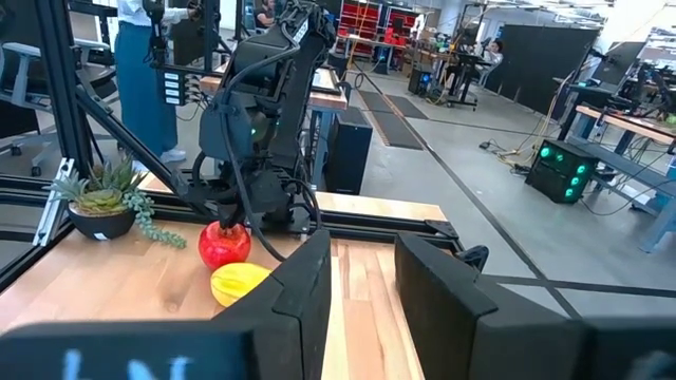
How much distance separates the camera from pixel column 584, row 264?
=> Approximately 2.32 metres
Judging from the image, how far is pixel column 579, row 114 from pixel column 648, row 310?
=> Approximately 2.39 metres
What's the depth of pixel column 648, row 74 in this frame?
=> Approximately 3.03 metres
